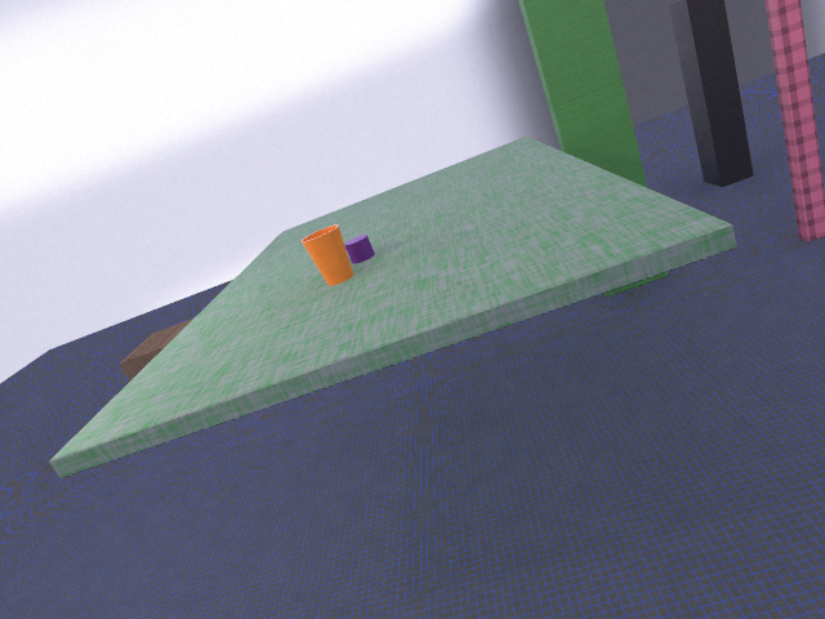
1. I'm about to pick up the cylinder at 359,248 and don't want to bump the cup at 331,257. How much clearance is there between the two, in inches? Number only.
2
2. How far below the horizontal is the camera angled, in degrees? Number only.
19
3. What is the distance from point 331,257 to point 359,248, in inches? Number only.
4
